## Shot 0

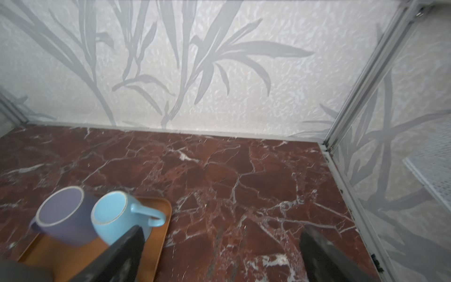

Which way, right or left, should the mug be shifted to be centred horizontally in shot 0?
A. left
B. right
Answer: B
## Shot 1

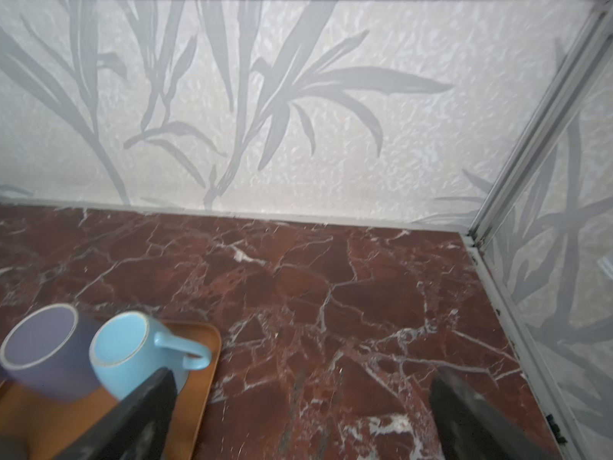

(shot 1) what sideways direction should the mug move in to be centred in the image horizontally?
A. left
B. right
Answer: B
